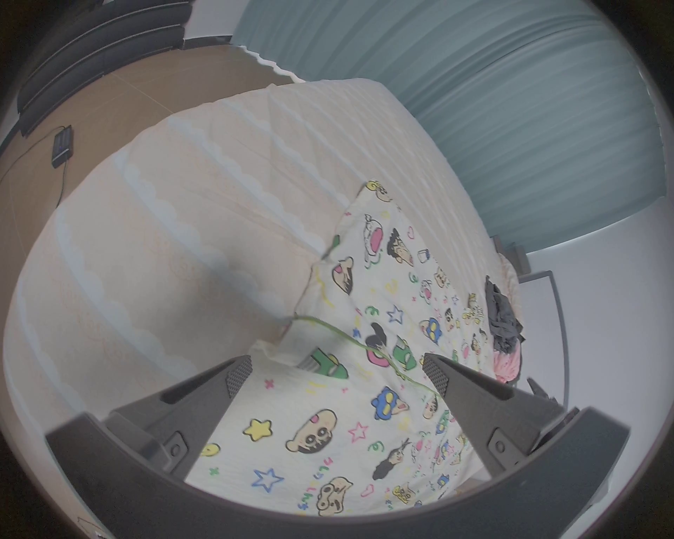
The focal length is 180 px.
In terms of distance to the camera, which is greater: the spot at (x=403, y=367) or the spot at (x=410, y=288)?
the spot at (x=410, y=288)
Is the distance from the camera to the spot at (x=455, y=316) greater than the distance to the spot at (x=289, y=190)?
yes
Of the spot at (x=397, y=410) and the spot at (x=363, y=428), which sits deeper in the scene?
the spot at (x=397, y=410)
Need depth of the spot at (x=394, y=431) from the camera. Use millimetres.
164 mm
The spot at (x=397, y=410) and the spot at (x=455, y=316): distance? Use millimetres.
255 mm
